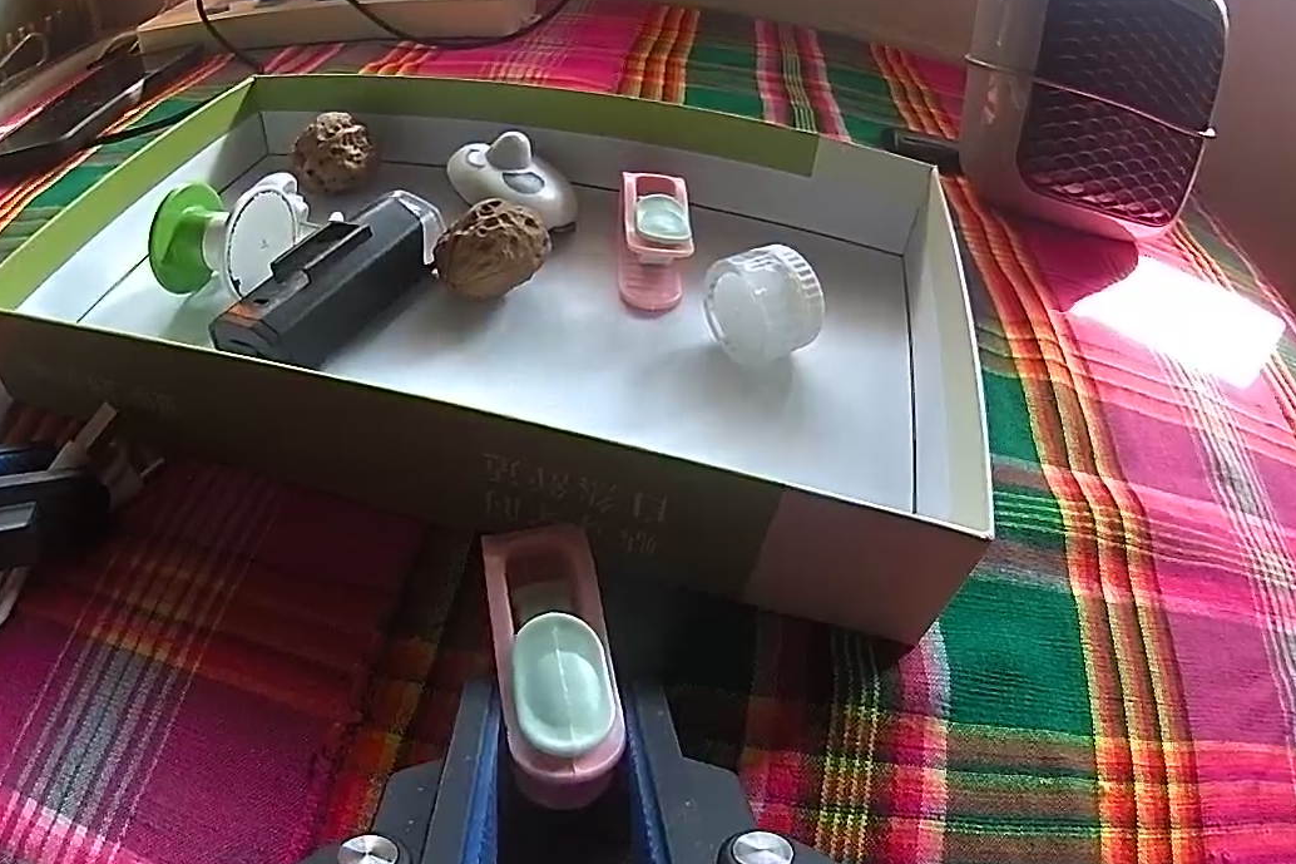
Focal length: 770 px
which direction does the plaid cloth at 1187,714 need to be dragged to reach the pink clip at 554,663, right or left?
left
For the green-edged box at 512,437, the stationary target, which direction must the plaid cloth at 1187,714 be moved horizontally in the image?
left
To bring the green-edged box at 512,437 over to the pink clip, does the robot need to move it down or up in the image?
down
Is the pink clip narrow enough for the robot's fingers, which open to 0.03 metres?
yes
